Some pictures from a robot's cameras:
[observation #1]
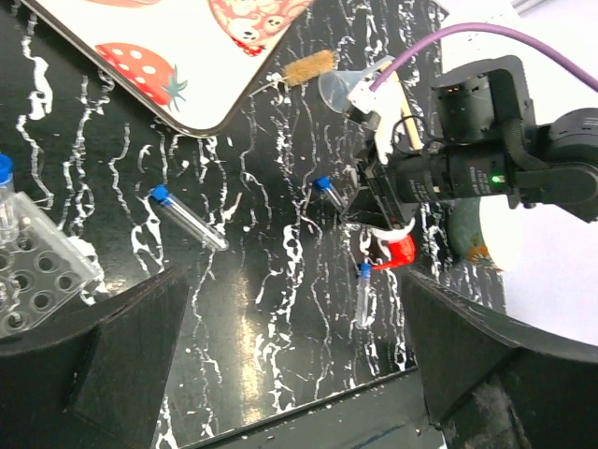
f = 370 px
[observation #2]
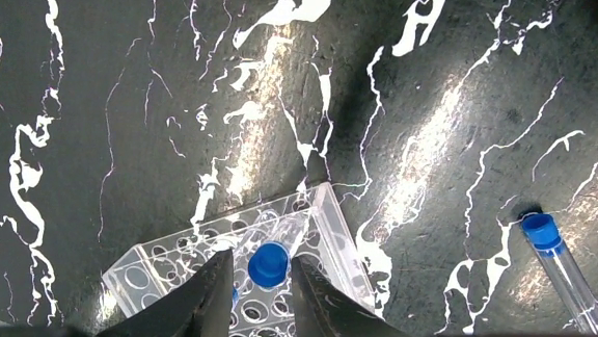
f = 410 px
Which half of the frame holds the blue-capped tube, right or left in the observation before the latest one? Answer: Left
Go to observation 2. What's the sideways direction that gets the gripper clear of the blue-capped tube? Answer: Left
